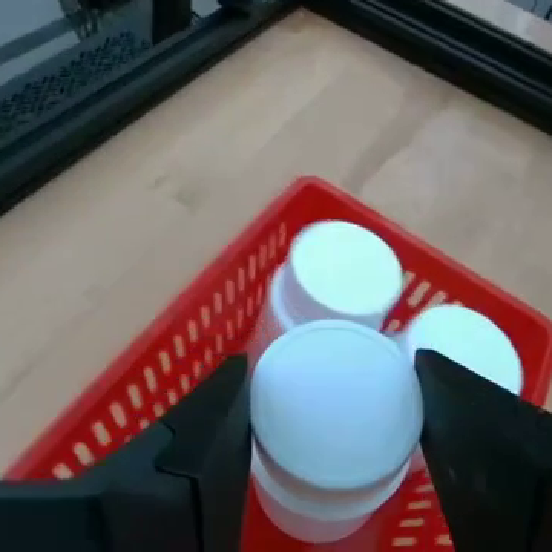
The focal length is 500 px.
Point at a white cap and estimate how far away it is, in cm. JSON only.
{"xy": [336, 414], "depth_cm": 9.3}
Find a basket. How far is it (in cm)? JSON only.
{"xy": [201, 330], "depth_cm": 16.7}
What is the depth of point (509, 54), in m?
0.371
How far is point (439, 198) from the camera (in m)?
0.288
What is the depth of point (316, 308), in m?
0.144
